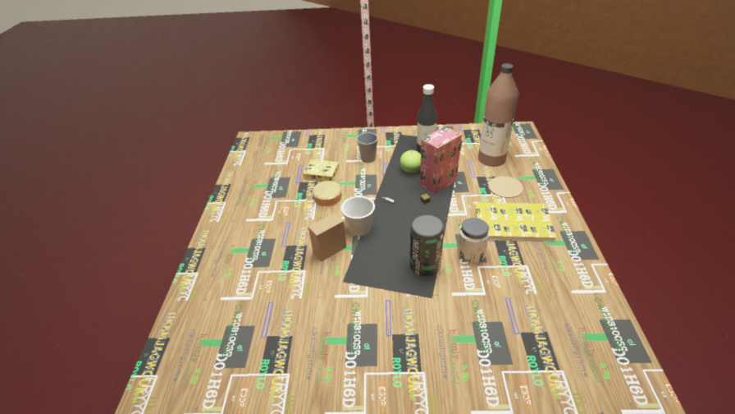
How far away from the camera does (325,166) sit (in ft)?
4.546

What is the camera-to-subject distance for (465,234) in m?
1.043

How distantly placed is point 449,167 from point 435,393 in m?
0.648

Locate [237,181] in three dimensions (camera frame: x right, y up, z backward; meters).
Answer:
(-0.412, 0.079, -1.392)

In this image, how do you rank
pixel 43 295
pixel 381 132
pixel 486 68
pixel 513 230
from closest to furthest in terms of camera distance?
1. pixel 513 230
2. pixel 381 132
3. pixel 43 295
4. pixel 486 68

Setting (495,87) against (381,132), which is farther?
(381,132)

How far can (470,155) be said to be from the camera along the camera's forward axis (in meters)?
1.437

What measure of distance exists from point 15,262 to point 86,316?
2.151 feet

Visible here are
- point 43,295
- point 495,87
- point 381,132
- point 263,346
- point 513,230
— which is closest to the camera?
point 263,346

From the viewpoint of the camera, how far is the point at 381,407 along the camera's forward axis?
834 mm

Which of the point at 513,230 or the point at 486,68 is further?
the point at 486,68

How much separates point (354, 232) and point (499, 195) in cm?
44.0

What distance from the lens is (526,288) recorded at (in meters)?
1.026

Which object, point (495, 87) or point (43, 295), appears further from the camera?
point (43, 295)

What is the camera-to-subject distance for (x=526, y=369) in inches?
34.56

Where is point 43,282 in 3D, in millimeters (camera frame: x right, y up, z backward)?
(-1603, -372, -2177)

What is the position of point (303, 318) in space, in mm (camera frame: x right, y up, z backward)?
(-144, -251, -994)

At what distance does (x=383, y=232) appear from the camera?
3.900ft

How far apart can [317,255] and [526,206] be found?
23.07 inches

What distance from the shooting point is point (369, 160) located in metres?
1.426

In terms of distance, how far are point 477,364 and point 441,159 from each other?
0.564m

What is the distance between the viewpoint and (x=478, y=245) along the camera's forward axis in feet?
3.426

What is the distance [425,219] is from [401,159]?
0.386 metres
